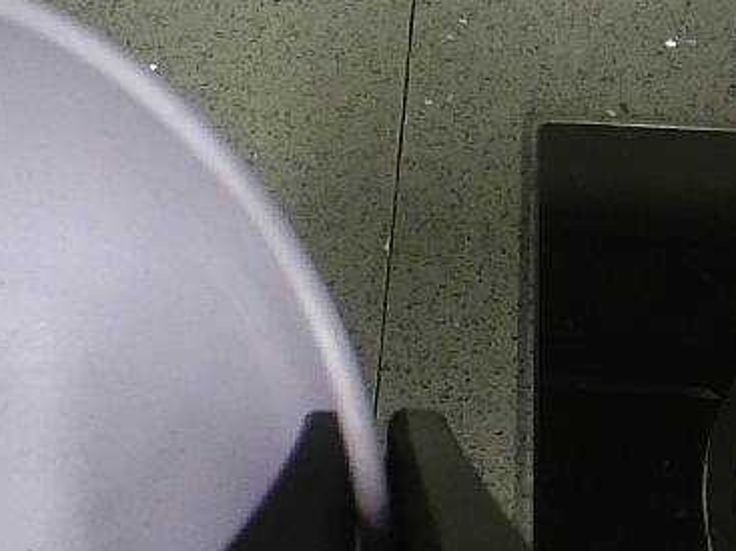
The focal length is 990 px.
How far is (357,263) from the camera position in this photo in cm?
41.4

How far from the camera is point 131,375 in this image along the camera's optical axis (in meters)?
0.149

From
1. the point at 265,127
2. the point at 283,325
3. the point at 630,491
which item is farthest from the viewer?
the point at 265,127

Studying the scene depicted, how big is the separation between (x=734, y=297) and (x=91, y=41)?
30.8 cm

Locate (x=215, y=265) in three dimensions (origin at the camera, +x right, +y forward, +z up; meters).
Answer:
(-0.021, 0.137, 0.001)

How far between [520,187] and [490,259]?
39mm

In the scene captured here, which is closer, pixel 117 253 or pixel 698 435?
pixel 117 253

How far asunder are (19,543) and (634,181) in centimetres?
32.6

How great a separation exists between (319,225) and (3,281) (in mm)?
274

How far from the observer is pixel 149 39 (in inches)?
18.68

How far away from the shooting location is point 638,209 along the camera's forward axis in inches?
16.37

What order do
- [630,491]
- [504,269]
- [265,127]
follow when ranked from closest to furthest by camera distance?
[630,491]
[504,269]
[265,127]

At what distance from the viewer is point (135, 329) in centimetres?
14.7

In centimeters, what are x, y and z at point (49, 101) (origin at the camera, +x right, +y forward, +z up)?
(-4.3, 13.4, 2.4)

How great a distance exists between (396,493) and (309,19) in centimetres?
40.5

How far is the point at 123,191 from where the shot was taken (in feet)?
0.455

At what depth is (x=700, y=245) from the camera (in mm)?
406

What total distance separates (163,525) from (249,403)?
0.024 meters

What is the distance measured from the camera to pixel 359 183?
1.421 ft

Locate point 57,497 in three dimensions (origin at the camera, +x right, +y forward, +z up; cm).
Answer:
(-4.7, 15.4, -3.4)

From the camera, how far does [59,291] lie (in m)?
0.151

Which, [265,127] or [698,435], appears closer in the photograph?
[698,435]
